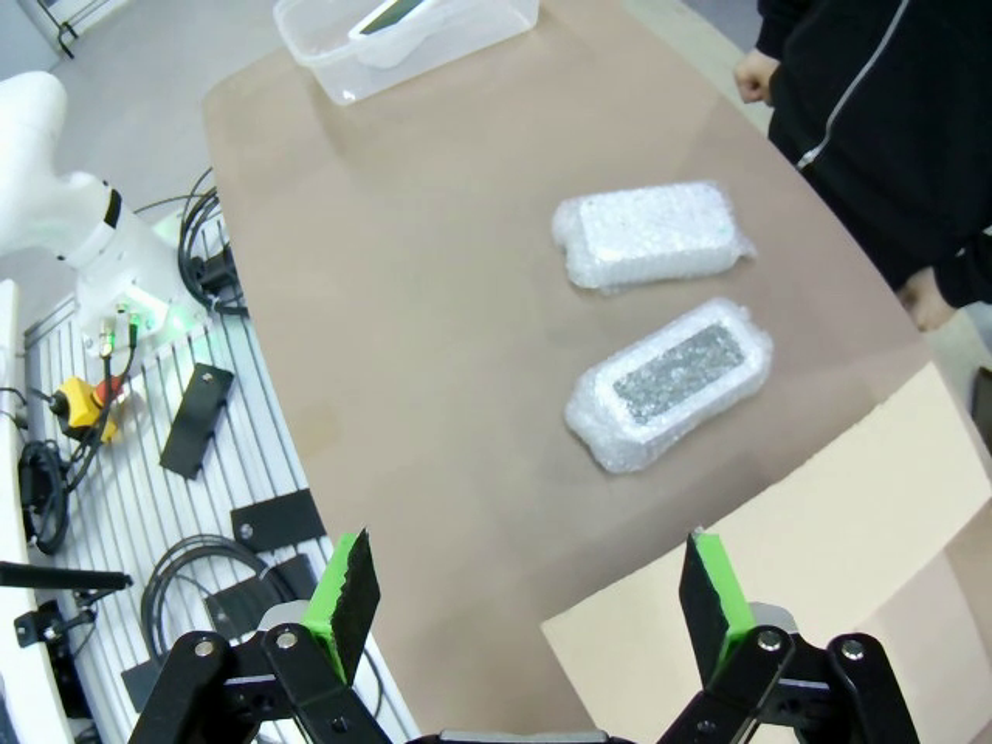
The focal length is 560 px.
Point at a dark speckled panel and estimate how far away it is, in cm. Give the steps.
Location: (675, 383)
Opposite edges: (666, 351), (693, 394)
Size in pixels = √((693 - 666)² + (394 - 351)²) = 51 px
Real size ≈ 4.0 cm
Distance = focal length · real size / size in pixels = 560 · 4.0 / 51 = 43.9 cm
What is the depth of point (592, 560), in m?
0.433
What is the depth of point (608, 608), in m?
0.307
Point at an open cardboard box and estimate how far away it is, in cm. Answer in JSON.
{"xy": [806, 575], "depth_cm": 30.4}
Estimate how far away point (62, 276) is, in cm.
176.4
